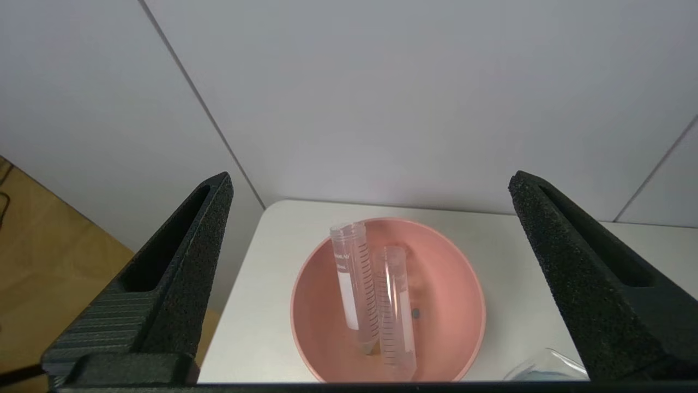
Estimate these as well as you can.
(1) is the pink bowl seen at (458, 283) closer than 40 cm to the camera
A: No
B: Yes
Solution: B: Yes
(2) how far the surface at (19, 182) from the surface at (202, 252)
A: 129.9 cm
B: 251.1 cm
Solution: B: 251.1 cm
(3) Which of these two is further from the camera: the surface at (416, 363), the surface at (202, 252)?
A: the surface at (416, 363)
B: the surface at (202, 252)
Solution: A: the surface at (416, 363)
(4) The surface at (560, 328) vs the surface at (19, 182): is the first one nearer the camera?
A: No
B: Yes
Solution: B: Yes
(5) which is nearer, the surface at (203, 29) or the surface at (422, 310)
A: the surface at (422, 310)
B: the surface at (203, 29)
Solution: B: the surface at (203, 29)
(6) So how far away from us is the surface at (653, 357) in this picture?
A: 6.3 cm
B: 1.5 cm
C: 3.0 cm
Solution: A: 6.3 cm
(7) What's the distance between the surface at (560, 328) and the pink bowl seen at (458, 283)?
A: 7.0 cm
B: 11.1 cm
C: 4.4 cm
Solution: B: 11.1 cm
